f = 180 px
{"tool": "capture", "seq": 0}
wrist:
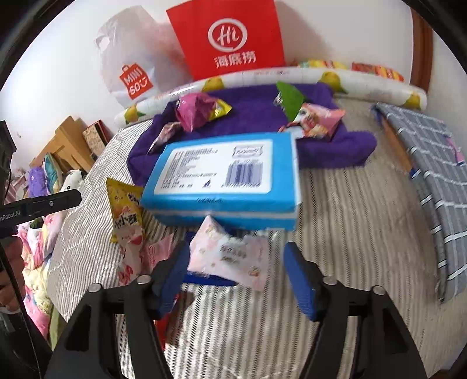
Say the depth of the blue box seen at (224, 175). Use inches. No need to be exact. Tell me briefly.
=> Maybe 6 in.
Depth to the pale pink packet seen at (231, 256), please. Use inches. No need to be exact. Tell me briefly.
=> 6 in, roughly.
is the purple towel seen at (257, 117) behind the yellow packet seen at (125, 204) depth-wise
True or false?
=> True.
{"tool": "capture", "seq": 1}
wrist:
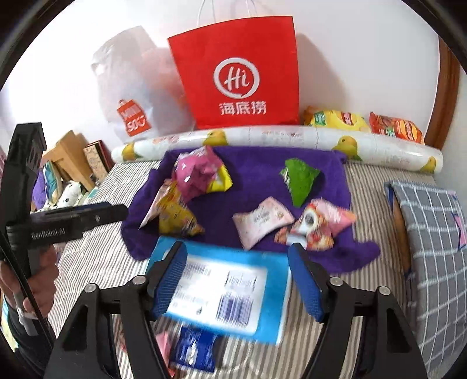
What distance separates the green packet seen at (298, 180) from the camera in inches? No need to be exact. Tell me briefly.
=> I'd say 10 in.
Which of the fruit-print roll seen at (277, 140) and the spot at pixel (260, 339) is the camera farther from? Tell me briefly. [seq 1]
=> The fruit-print roll seen at (277, 140), by depth.
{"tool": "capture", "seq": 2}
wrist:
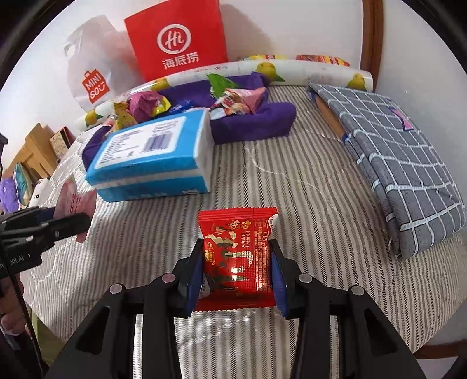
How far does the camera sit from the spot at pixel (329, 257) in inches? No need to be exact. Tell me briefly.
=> Maybe 6 in.
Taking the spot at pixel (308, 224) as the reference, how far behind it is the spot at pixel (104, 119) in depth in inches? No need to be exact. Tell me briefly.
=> Around 9 in, I think.
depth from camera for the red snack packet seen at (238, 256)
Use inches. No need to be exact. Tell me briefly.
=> The depth is 4 in.
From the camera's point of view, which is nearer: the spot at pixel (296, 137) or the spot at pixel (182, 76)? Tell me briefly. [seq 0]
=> Pretty sure it's the spot at pixel (296, 137).
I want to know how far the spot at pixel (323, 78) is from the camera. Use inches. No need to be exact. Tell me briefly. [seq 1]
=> That's 13 in.
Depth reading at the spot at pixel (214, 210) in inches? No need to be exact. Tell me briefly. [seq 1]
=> Around 11 in.
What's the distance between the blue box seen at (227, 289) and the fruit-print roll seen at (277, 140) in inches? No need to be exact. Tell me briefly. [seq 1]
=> Around 10 in.
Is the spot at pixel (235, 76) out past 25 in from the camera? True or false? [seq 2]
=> False.
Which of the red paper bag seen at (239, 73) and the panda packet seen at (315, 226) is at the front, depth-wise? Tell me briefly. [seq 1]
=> the panda packet
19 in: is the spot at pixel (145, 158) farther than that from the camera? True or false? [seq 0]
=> False.
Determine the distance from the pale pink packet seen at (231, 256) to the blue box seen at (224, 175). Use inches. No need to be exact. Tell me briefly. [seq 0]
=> Estimated: 3 in.
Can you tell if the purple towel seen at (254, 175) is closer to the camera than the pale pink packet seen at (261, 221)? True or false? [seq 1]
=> False.
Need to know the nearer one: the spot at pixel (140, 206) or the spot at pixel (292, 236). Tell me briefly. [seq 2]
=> The spot at pixel (292, 236), I think.
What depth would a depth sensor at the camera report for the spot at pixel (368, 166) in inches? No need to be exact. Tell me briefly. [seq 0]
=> I'd estimate 8 in.
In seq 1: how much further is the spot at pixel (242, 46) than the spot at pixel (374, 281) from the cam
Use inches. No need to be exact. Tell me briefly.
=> By about 2 in.
